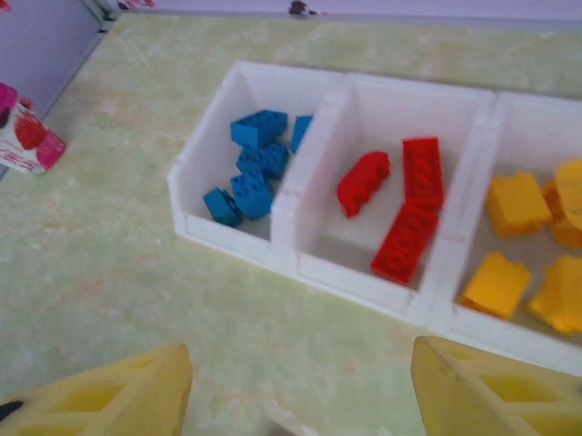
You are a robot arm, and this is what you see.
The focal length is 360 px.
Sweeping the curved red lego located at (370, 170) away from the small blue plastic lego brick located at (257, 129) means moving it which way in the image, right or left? right
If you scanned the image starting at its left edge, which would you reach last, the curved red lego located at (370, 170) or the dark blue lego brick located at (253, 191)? the curved red lego
